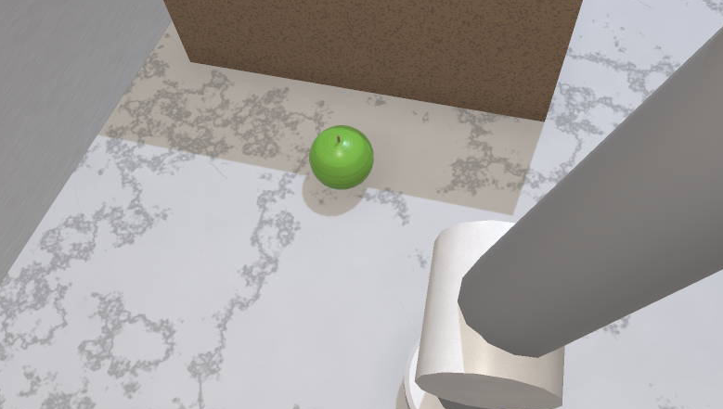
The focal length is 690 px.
Query: In three-dimensional space, how far apart are pixel (199, 214) and pixel (164, 24)? No need to be exact.
Result: I'd say 141 centimetres.
Query: closer one? pixel (164, 24) / pixel (624, 380)
Result: It's pixel (624, 380).
Query: Distance from camera to pixel (469, 336): does it exceed 59 centimetres? Return a boolean.
Result: False
